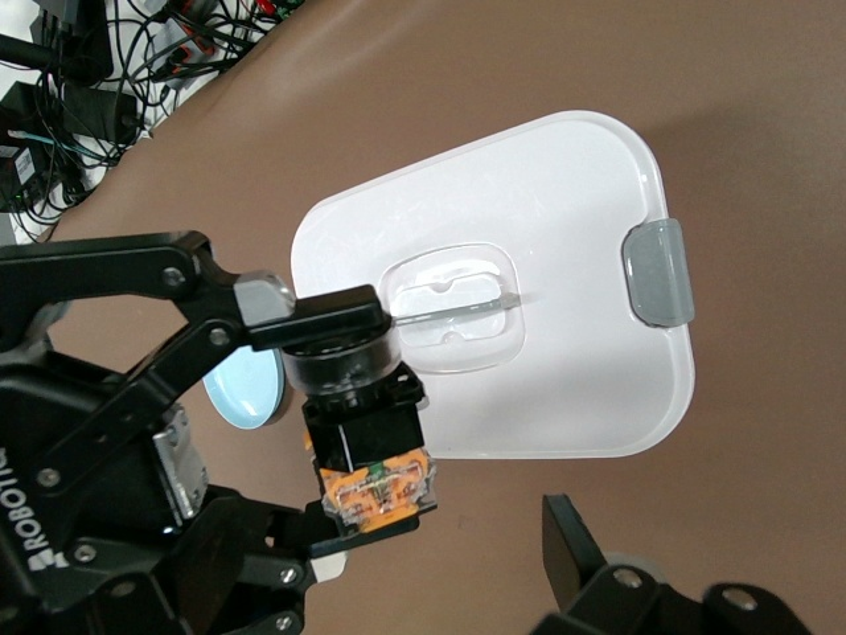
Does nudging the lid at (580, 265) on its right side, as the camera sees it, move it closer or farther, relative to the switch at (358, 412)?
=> closer
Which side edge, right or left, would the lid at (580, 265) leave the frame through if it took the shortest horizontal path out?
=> right
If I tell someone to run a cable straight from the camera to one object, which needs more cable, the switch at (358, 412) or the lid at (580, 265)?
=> the lid
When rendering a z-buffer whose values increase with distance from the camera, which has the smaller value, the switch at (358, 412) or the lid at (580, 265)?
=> the switch
